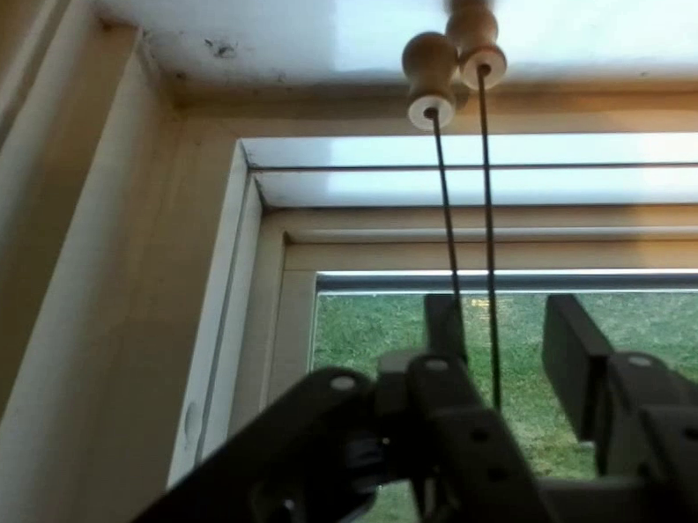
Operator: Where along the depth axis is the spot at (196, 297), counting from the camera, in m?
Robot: Roughly 0.212 m.
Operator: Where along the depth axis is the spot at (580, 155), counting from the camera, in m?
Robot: Roughly 0.251 m.
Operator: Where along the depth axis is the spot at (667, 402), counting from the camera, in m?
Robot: Roughly 0.111 m.
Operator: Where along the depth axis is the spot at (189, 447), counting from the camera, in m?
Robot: Roughly 0.198 m.
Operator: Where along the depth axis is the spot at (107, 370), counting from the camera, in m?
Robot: Roughly 0.198 m.
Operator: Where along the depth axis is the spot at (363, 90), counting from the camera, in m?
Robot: Roughly 0.249 m.
